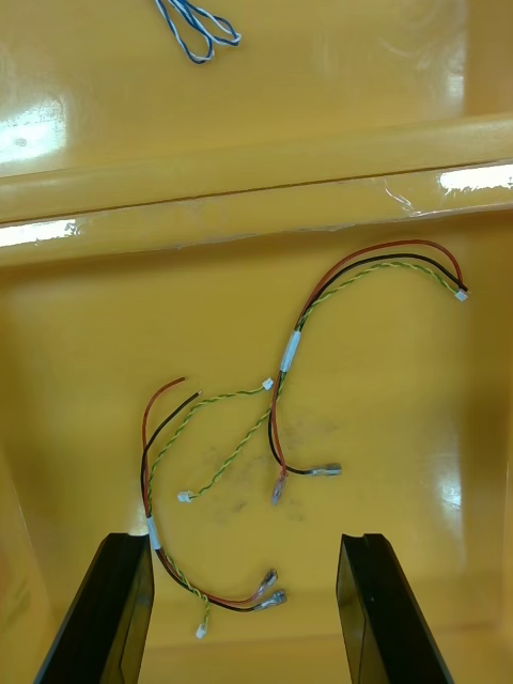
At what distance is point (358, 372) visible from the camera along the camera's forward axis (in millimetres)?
234

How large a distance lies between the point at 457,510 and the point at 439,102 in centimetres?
22.9

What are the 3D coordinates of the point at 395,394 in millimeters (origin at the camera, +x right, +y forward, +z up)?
(84, 238, -30)

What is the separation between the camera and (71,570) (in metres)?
0.274

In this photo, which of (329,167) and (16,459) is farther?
(16,459)

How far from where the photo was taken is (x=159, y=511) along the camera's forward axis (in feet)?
0.851

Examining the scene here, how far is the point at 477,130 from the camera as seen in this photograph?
14.3cm

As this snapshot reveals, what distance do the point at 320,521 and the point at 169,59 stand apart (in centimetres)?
26.4

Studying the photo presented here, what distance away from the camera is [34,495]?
0.847 feet

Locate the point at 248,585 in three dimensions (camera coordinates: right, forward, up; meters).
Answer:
(0.001, 0.273, -0.159)

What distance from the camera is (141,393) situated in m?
0.240

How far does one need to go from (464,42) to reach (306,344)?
0.160 metres

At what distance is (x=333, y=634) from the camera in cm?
28.3

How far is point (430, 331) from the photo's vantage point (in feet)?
0.748

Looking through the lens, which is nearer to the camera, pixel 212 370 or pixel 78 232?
pixel 78 232

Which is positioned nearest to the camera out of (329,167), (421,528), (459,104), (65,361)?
(329,167)

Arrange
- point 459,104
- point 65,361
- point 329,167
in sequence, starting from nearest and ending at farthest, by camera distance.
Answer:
point 329,167, point 459,104, point 65,361

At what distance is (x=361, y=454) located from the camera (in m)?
0.248

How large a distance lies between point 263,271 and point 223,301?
26mm

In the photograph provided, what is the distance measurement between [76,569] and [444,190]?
0.299 m

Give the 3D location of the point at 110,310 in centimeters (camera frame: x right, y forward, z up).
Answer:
(-7.4, 22.7, 1.7)

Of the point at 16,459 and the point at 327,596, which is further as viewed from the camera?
the point at 327,596

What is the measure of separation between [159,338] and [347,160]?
0.438 ft
